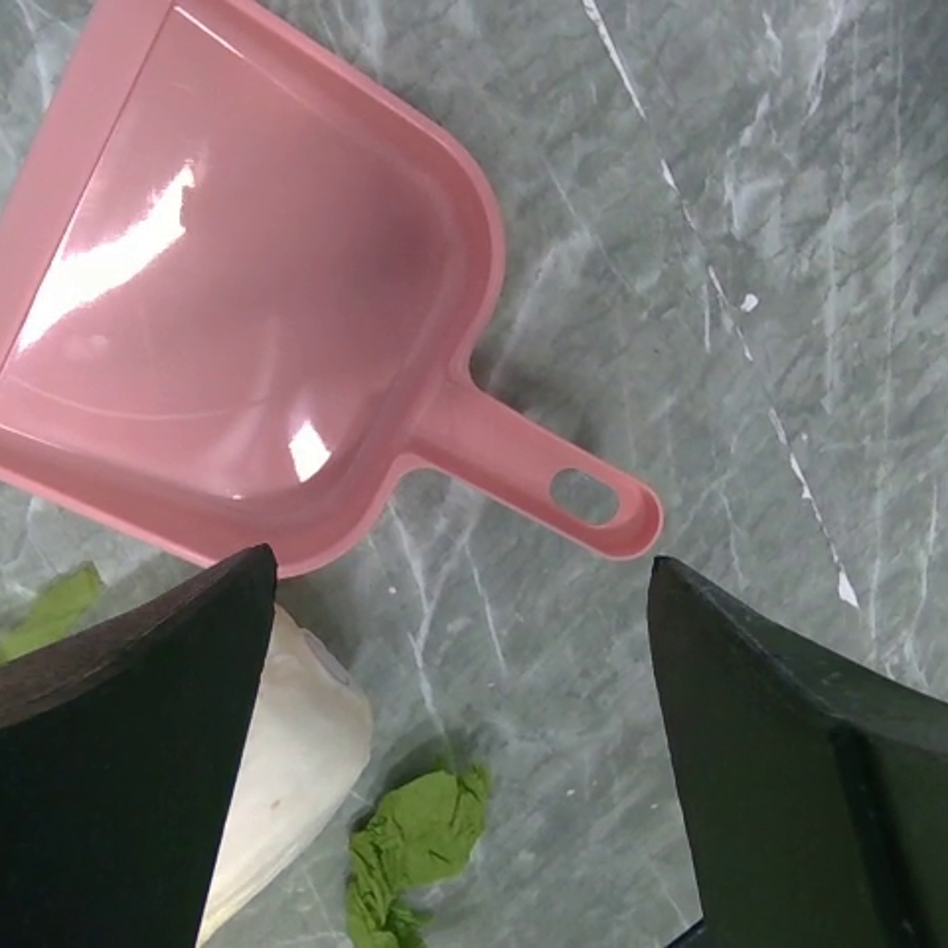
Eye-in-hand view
If this photo were printed as a transparency, would the dustpan at <228, 305> appear on the right or left when viewed face-up?
1) right
2) left
-> 2
To set a cup at the far left of the pair in the image, next to which object should it go, the thin pink handle at <474, 439> or the dustpan at <228, 305>?
1) the thin pink handle
2) the dustpan
-> 2
